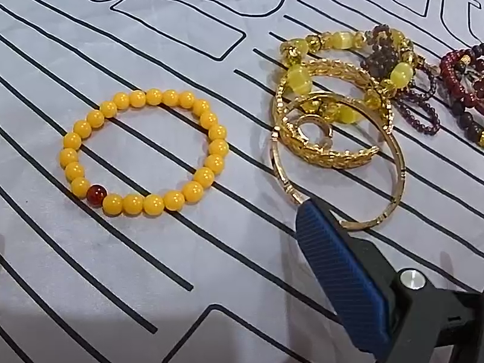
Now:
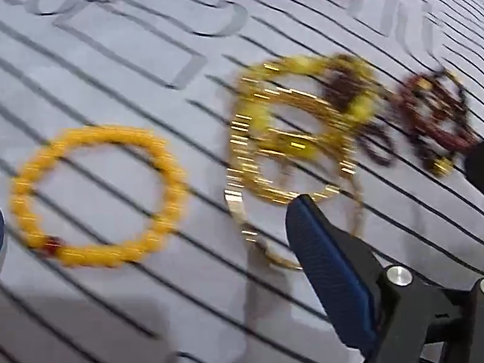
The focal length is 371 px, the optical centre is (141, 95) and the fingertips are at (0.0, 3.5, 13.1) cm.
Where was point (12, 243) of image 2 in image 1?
[58, 194]
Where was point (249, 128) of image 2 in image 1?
[292, 96]
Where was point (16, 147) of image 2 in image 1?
[68, 110]
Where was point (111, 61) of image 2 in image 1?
[160, 38]
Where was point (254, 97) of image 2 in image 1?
[296, 68]
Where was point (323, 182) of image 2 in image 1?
[365, 146]
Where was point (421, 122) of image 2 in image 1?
[463, 94]
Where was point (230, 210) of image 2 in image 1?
[272, 168]
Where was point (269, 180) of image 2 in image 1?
[311, 142]
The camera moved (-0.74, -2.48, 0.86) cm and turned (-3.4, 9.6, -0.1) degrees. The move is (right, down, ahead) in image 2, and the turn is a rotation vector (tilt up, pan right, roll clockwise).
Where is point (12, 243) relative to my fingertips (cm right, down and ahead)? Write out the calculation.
Same point in image 1: (58, 194)
Lens distortion: too large to triangulate
Estimated depth ≈ 12.4 cm
Right of the camera ≈ -4.8 cm
Down from the camera ≈ 5.5 cm
From the fingertips = (right, down, depth) − fingertips = (-4.8, 5.5, 12.4) − (0.0, 3.5, 13.1) = (-4.8, 2.0, -0.7) cm
Would the fingertips close on that exact spot? no
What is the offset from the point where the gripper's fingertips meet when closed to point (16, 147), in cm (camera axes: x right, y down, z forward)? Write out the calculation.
Same point in image 1: (68, 110)
Lens distortion: small
Without the rotation = (68, 110) rotated by (3.4, -9.6, 0.1) degrees = (1, 88)
Parallax in y = 88 − 147 = -59 px
Pixels from centre = 88 − 95 = -7 px
Depth = (focal length × move down − pixels from centre × move ahead) ÷ parallax = (371 × (-2.48) − (-7) × 0.86) ÷ (-59) = (-920.08 − (-6.02)) ÷ (-59) = -914.06 ÷ (-59) = 15.5 cm
Right of the camera ≈ -5.5 cm
Down from the camera ≈ 2.3 cm
From the fingertips = (right, down, depth) − fingertips = (-5.5, 2.3, 15.5) − (0.0, 3.5, 13.1) = (-5.5, -1.2, 2.4) cm
Would the fingertips close on that exact spot? no
